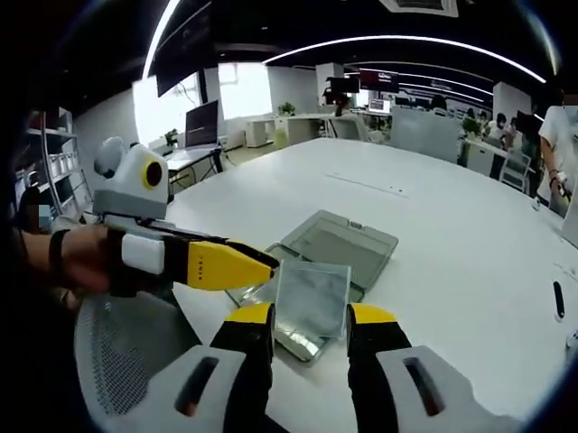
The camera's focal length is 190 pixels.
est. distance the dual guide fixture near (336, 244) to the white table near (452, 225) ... 31.9 centimetres
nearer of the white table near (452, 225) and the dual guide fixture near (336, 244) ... the dual guide fixture
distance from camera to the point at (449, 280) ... 24.8 centimetres
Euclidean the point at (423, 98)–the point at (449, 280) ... 582.5 centimetres
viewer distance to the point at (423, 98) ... 374.3 centimetres
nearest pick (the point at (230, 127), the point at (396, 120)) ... the point at (396, 120)
